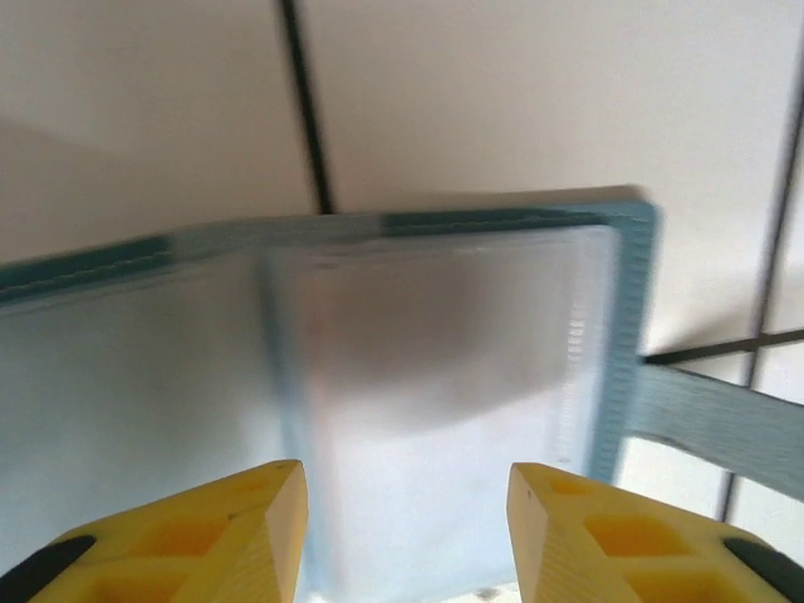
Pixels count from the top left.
my fingertips and the small strap: how far apart? Report lengths in centimetres.
Approximately 8.3 cm.
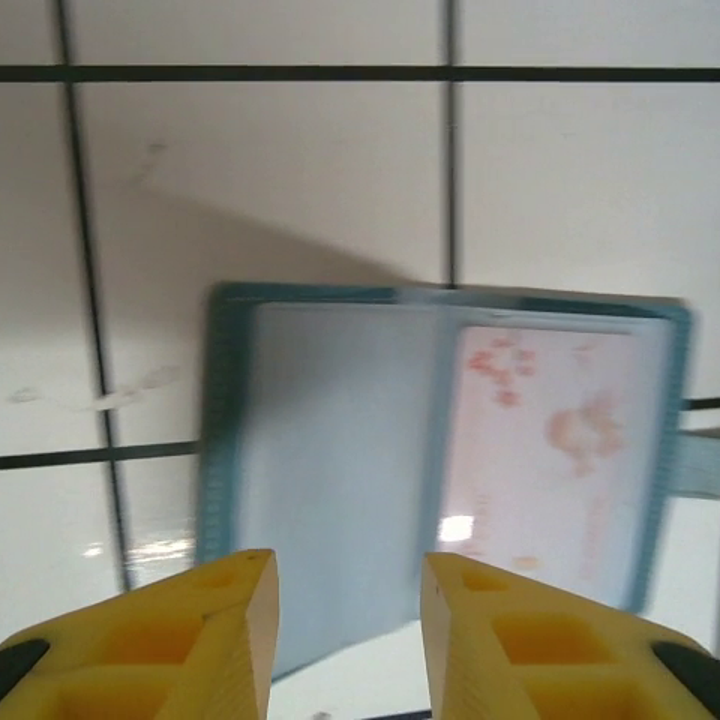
my fingertips and the pale pink credit card: how far apart? Report lengths in centimetres.
Approximately 11.2 cm.
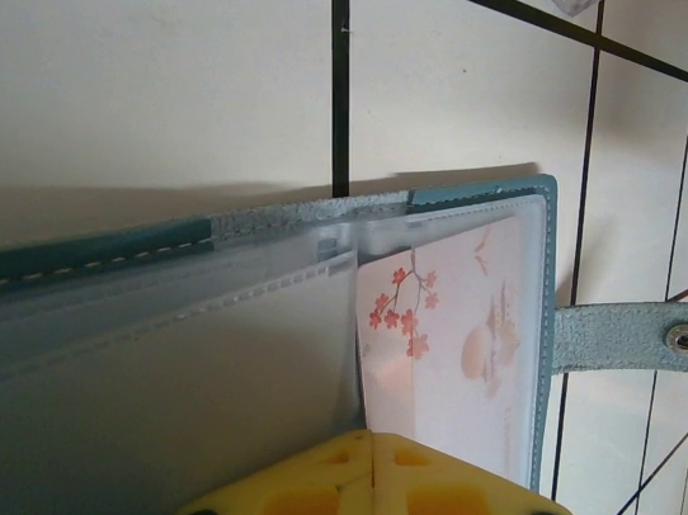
my fingertips and the card: how far apart? Report lengths in centimetres.
Approximately 3.3 cm.
